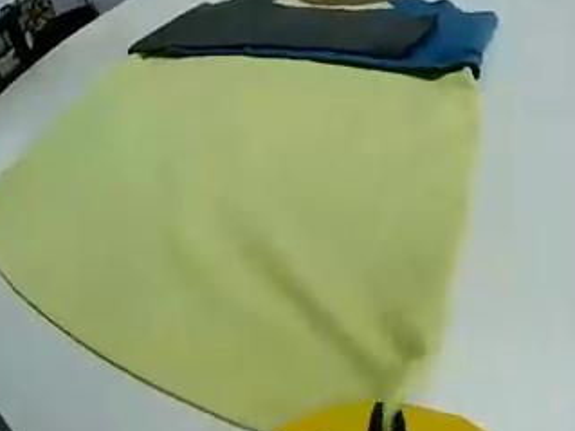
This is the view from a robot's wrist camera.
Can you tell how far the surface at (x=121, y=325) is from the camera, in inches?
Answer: Maybe 6.3in.
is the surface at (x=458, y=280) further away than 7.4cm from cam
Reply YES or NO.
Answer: YES
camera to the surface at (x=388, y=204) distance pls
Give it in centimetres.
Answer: Approximately 17.3cm.
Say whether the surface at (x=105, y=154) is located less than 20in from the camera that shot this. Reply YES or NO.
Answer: YES
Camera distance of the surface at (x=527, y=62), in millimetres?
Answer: The camera is 248mm from the surface at (x=527, y=62).
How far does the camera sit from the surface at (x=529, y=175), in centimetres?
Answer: Approximately 17.0cm.
